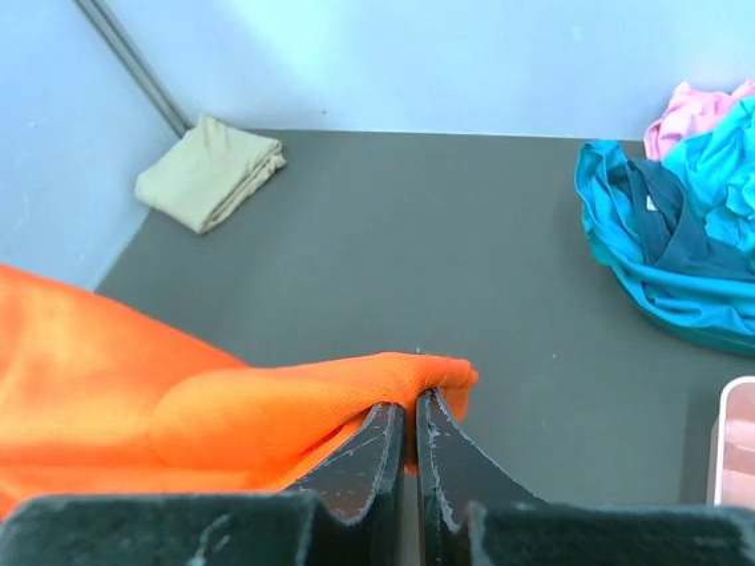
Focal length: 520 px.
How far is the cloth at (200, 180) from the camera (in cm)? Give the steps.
Actual size ≈ 20.9 cm
Edges: (168, 213), (249, 133)
Size in pixels = sqrt((249 - 168)^2 + (213 - 133)^2) = 114 px
Depth = focal length * actual size / size in pixels = 520 * 20.9 / 114 = 95.3 cm
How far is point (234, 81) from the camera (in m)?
0.92
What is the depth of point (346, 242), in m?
0.79
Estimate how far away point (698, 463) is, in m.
0.52
